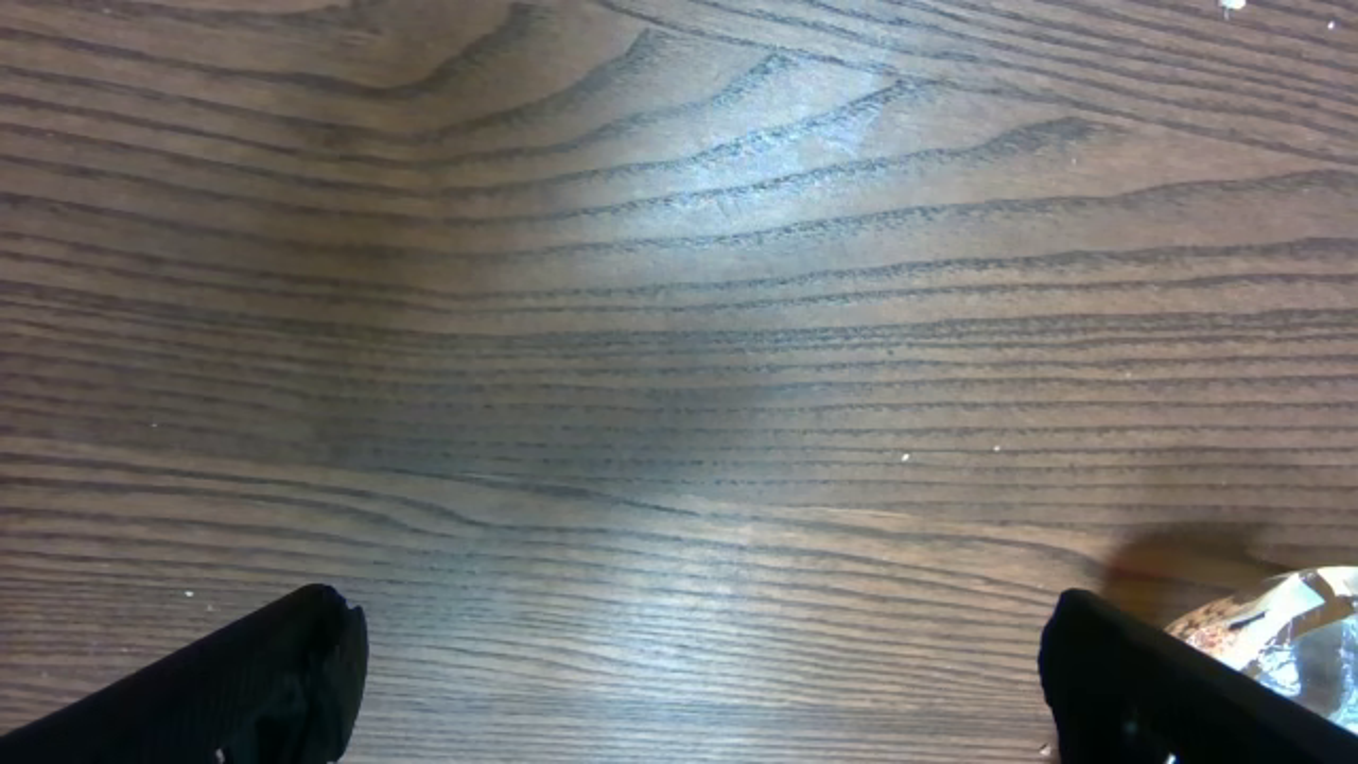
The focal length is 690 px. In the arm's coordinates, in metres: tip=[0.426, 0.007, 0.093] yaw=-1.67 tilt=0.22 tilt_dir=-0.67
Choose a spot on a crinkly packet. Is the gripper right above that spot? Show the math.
Crinkly packet: pixel (1295, 627)
Spot straight below the gripper: (635, 407)
Gap right in the image ≈ 0.195 m
Gap up in the image ≈ -0.065 m
Image right, in the arm's axes = (cos(yaw), sin(yaw)) = (cos(-1.67), sin(-1.67)) = (-0.099, -0.995)
Image up, in the arm's axes = (-sin(yaw), cos(yaw)) = (0.995, -0.099)
Move = gap right * image right + gap up * image up = 0.195 * (-0.099, -0.995) + (-0.065) * (0.995, -0.099) = (-0.084, -0.188) m
New position = tip + move = (0.426, 0.007) + (-0.084, -0.188) = (0.342, -0.181) m
Length of the move = sqrt((-0.084)^2 + (-0.188)^2) = 0.206 m
Lined up (within 0.02 m)? 0.206 >= 0.02, so no
